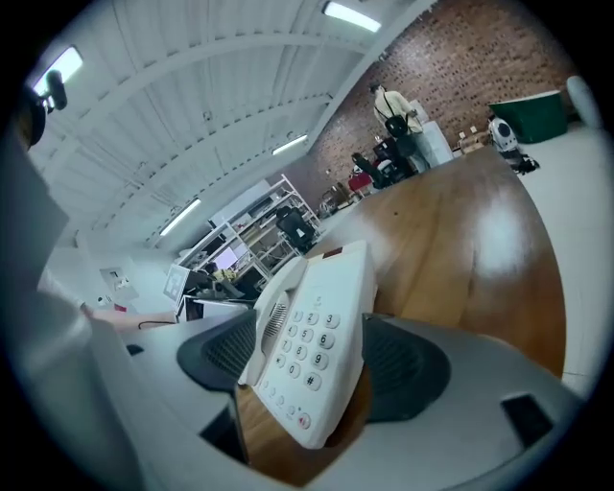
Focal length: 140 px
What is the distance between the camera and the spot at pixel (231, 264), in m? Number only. 2.8
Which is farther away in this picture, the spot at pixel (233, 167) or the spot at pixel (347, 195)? spot at pixel (347, 195)
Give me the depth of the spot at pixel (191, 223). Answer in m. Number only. 3.3
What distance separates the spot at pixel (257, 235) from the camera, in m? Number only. 3.4
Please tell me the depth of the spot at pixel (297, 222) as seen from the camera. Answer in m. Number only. 2.6
